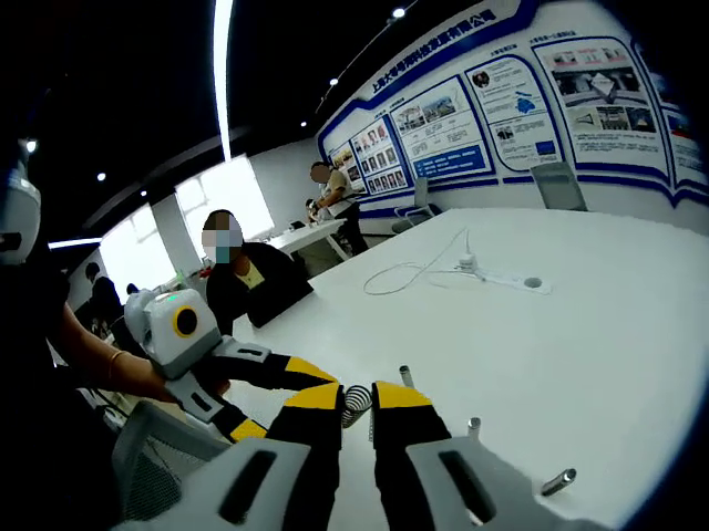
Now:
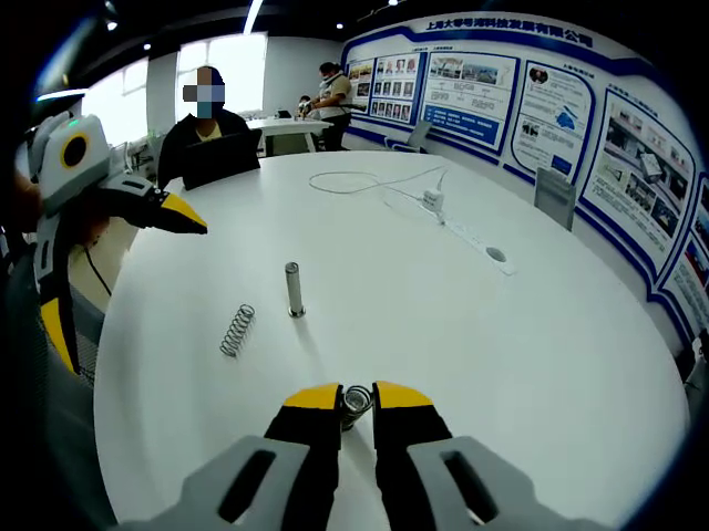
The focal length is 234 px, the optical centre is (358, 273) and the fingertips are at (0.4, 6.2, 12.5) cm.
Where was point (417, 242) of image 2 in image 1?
[473, 308]
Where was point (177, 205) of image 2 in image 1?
[301, 366]
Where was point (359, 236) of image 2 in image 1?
[431, 323]
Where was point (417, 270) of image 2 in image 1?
[483, 330]
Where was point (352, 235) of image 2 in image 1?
[425, 325]
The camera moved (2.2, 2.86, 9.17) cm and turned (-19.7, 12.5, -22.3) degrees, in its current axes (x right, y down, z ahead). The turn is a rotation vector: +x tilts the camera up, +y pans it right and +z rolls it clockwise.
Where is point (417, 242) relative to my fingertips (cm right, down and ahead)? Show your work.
Match in image 1: (473, 308)
Lens distortion: too large to triangulate
Depth ≈ 34.5 cm
Right of the camera ≈ 8.9 cm
Down from the camera ≈ -4.7 cm
Offset = (right, down, depth) - fingertips = (8.9, -4.7, 34.5) - (0.4, 6.2, 12.5) = (8.5, -10.9, 22.0) cm
Would closing now pinch that exact spot? no
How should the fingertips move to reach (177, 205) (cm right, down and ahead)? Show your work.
Match in image 1: (301, 366)
Lens distortion: too large to triangulate
Depth ≈ 14.0 cm
Right of the camera ≈ -14.5 cm
Down from the camera ≈ -5.5 cm
Offset = (right, down, depth) - fingertips = (-14.5, -5.5, 14.0) - (0.4, 6.2, 12.5) = (-14.9, -11.7, 1.5) cm
Would closing now pinch that exact spot? no
